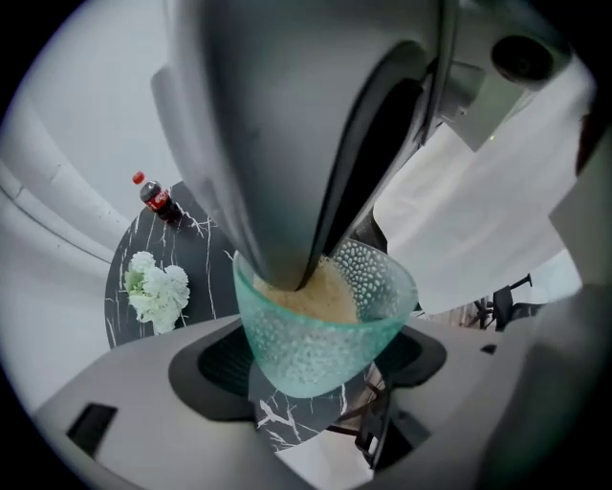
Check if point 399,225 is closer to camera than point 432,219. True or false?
false
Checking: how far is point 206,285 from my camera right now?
27.1 cm
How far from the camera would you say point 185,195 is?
35.6 cm
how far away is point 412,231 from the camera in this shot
26.0 cm
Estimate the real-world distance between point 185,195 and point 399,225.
59.5 cm
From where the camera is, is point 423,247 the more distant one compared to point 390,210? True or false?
false
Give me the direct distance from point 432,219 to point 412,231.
4.8 cm
